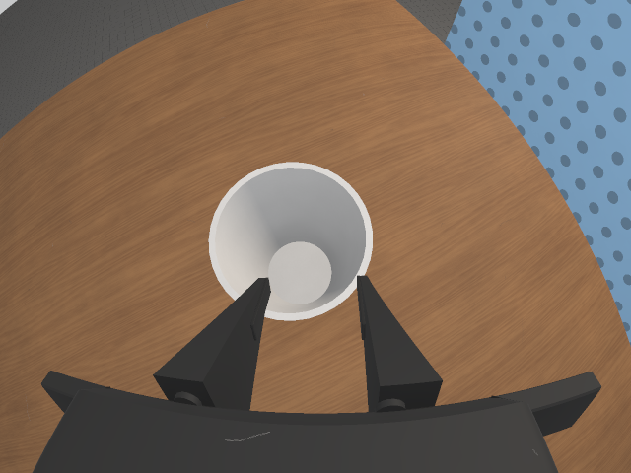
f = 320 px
* **the cup at column 292, row 238 → the spot at pixel column 583, row 241 length:** 273 millimeters
* **closer one (the spot at pixel column 552, row 373, the spot at pixel column 29, row 214):** The spot at pixel column 552, row 373
* **larger camera distance the spot at pixel column 191, row 238 or the spot at pixel column 163, row 23:** The spot at pixel column 163, row 23
* **camera-to-cup at column 292, row 238 distance:** 218 millimeters
* **the spot at pixel column 218, row 290 camera range:** 218 millimeters
* **the spot at pixel column 583, row 241 distance from lens:** 227 millimeters
* **the spot at pixel column 94, row 233 range from camera:** 231 millimeters
